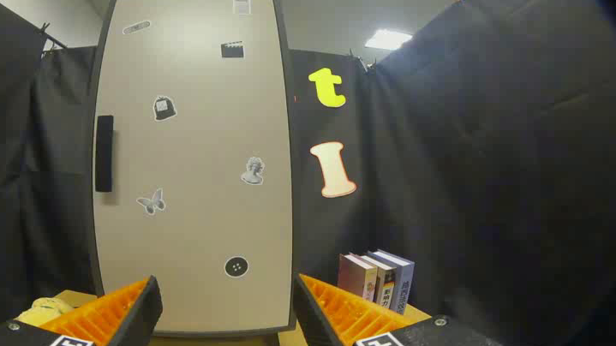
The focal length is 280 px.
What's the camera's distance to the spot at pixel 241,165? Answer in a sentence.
The z-distance from the camera to the spot at pixel 241,165 is 45.9 centimetres.

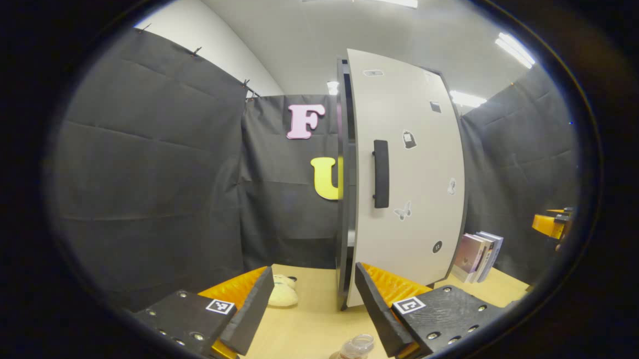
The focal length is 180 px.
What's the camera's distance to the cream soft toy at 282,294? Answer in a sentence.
The z-distance from the camera to the cream soft toy at 282,294 is 42.9 centimetres.

